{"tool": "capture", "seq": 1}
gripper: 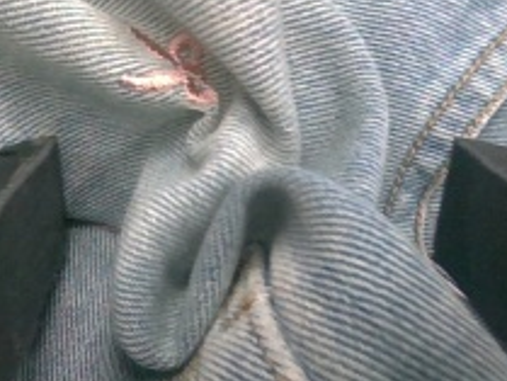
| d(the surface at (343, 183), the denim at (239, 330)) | 1.0 inches |
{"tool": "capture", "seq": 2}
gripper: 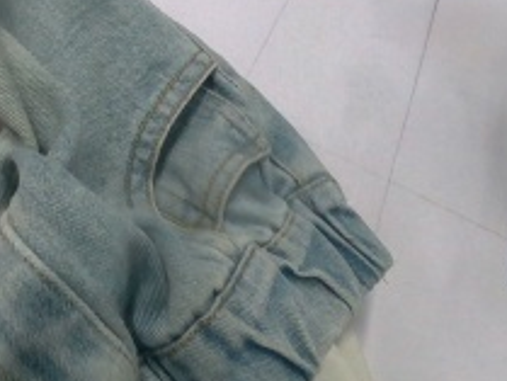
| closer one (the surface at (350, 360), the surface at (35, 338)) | the surface at (35, 338) |
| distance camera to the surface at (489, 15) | 15.4 inches |
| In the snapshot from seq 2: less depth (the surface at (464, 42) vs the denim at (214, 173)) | the denim at (214, 173) |
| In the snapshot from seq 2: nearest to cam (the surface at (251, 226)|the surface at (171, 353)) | the surface at (171, 353) |
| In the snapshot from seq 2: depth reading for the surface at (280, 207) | 7.7 inches |
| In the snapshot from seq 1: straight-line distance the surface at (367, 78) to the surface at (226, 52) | 0.9 inches |
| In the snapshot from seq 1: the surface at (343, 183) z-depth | 2.9 inches |
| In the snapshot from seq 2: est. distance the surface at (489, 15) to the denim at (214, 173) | 11.7 inches |
